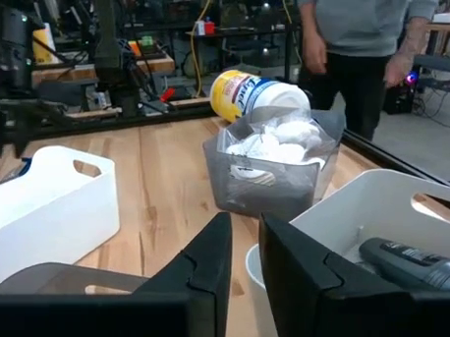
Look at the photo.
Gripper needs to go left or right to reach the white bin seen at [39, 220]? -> Hmm, left.
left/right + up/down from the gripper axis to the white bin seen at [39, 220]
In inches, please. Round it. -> It's 7 in to the left and 3 in down.
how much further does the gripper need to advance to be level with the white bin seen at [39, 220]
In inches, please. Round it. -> Close to 6 in.
